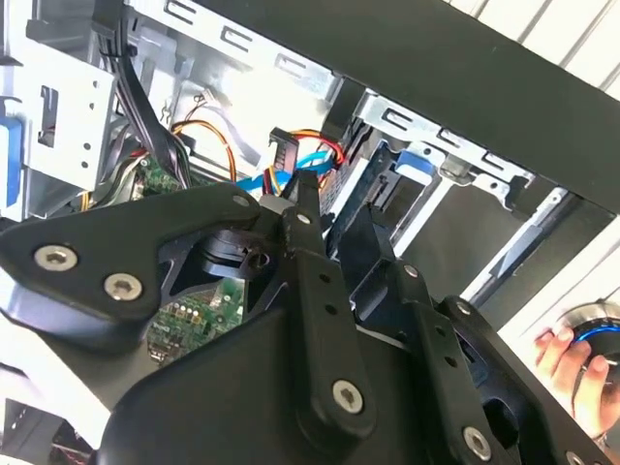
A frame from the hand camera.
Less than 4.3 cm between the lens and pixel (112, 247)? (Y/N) N
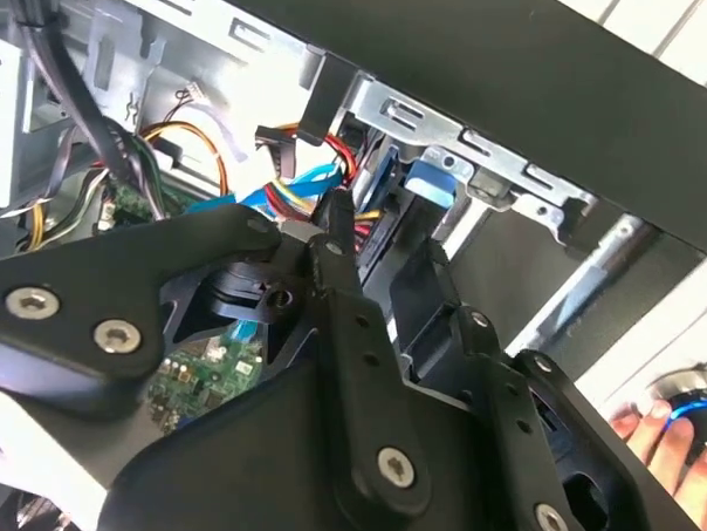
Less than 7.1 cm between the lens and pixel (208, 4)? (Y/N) N
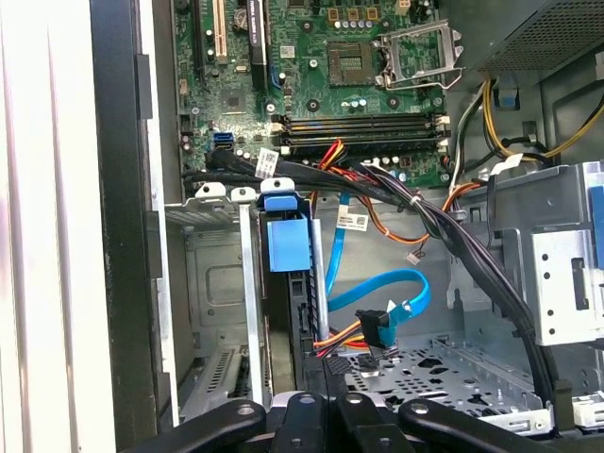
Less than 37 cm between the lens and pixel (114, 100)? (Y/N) Y
